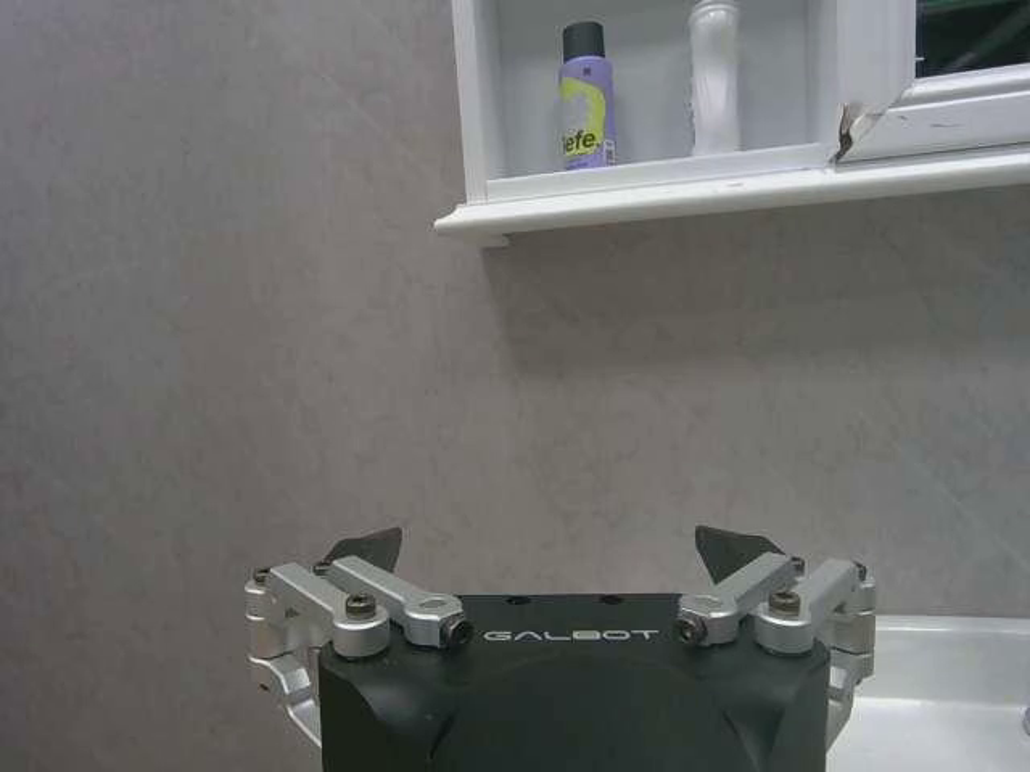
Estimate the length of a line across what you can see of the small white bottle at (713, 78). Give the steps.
Real span ≈ 3.4 cm
Opposite edges: (692, 78), (737, 78)
Apparent span = 737 − 692 = 45 px
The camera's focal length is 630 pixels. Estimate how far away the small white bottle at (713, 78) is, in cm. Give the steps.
Distance = focal length × real span ÷ apparent span = 630 × 3.4 ÷ 45 = 47.6 cm
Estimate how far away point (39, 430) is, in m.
0.738
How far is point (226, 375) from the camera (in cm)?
67.7
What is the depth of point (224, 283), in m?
0.663
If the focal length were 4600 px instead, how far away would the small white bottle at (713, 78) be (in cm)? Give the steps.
Distance = focal length × real span ÷ apparent span = 4600 × 3.4 ÷ 45 = 347.6 cm
